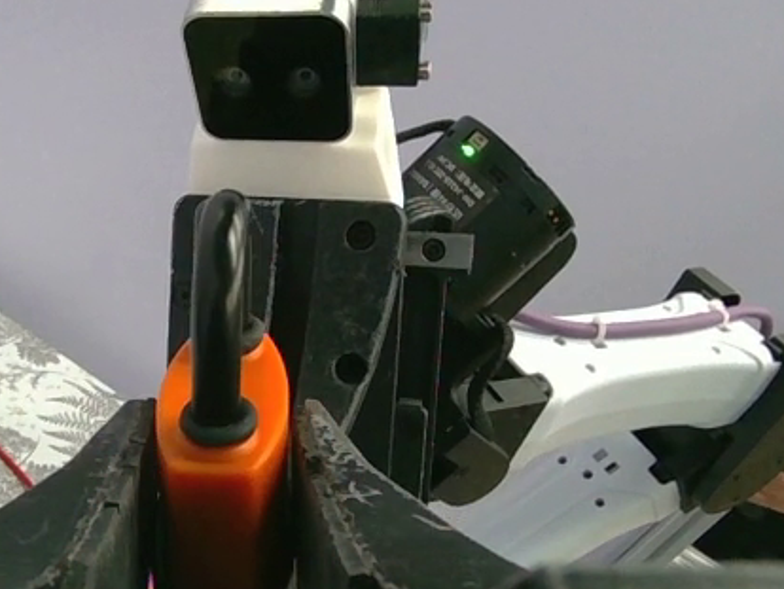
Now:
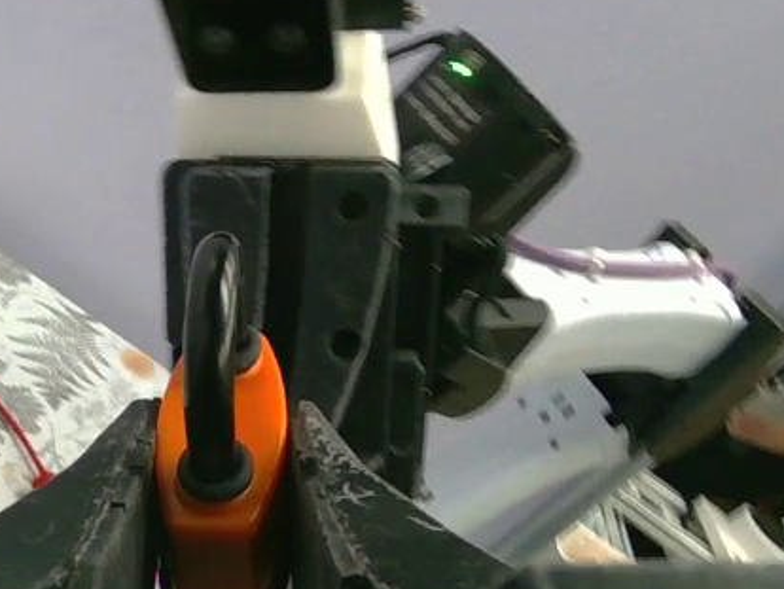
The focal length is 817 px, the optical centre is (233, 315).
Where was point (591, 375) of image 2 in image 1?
[637, 434]
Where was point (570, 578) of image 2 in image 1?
on the gripper
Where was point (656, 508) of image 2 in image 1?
hidden
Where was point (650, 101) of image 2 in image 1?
[671, 163]
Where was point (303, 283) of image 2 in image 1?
moved
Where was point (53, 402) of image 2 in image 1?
hidden
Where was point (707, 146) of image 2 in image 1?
[732, 205]
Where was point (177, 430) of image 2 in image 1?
moved
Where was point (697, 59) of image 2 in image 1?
[715, 121]
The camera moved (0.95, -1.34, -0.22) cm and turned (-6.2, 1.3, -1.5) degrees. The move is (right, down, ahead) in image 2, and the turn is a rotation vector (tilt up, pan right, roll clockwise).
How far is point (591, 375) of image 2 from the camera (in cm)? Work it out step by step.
Same point in image 1: (637, 434)
Lens distortion: small
Corrected for the turn = (637, 434) rotated by (6.2, -1.3, 1.5) degrees = (608, 354)
Parallax in y = 354 - 375 = -21 px
Pixels from centre = 354 - 315 = 39 px
Depth = (focal length * move down - pixels from centre * move ahead) / parallax = (817 * (-1.34) - 39 * (-0.22)) / (-21) = (-1094.78 - (-8.58)) / (-21) = -1086.2 / (-21) = 51.7 cm
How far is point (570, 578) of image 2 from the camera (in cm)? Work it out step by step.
Same point in image 1: it moves with the camera, so can't triangulate
Estimated depth ~ 3.4 cm
